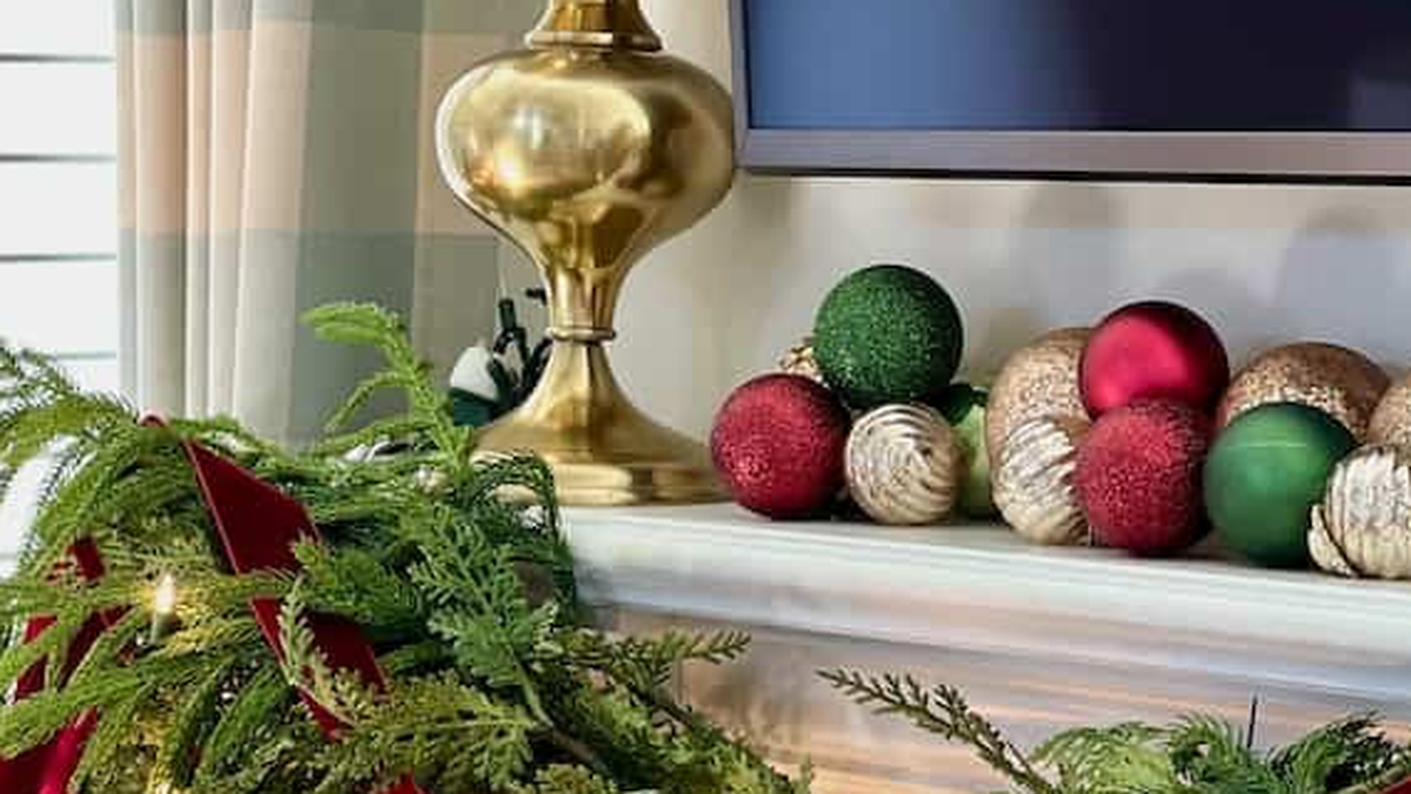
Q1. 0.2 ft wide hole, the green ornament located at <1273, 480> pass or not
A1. No.

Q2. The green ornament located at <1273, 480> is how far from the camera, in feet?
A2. Approx. 6.8 ft.

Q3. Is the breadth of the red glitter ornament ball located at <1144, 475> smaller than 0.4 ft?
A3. Yes.

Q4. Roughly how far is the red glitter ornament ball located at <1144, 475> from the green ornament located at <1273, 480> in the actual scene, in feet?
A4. Approx. 0.2 ft.

